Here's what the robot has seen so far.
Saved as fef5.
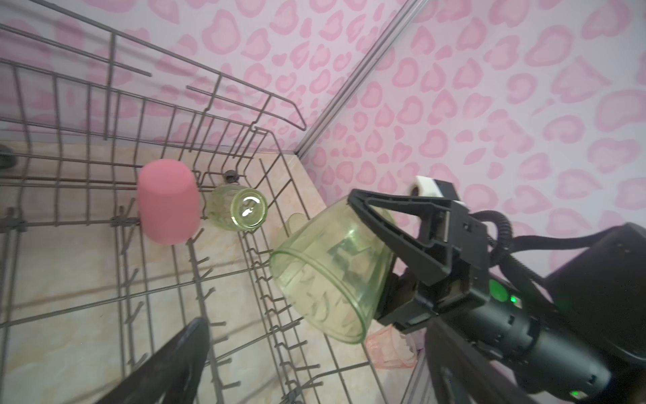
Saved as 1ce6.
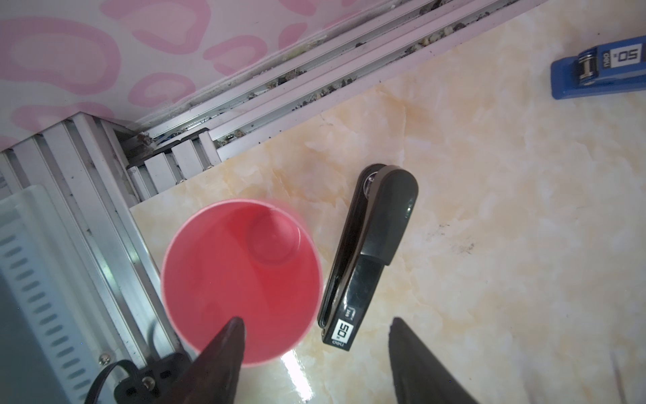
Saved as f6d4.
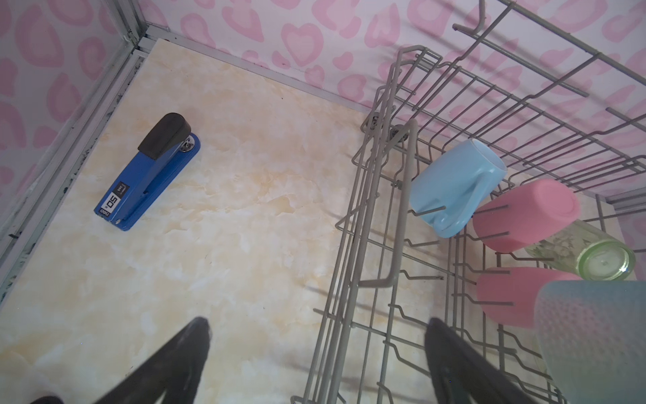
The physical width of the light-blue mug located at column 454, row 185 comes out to 3.1 inches.
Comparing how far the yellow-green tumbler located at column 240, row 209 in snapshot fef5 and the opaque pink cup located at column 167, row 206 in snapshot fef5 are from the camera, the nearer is the opaque pink cup.
